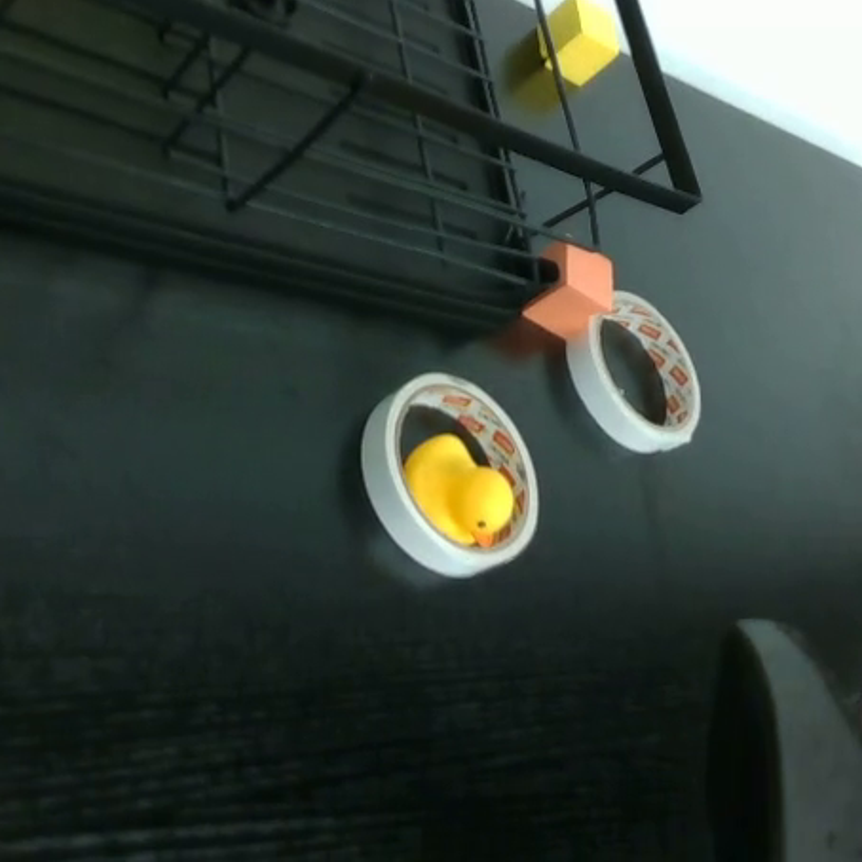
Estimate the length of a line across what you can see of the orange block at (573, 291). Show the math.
Actual size: about 5.4 cm
Opposite edges: (556, 339), (589, 249)
Size in the image = sqrt((589 - 556)^2 + (339 - 249)^2) = 96 px
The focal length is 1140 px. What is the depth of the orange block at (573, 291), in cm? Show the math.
Distance = focal length * actual size / size in the image = 1140 * 5.4 / 96 = 64.1 cm
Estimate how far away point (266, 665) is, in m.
0.45
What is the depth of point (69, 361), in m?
0.45
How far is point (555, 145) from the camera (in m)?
0.49
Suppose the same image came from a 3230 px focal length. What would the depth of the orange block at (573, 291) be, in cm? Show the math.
Distance = focal length * actual size / size in the image = 3230 * 5.4 / 96 = 181.7 cm
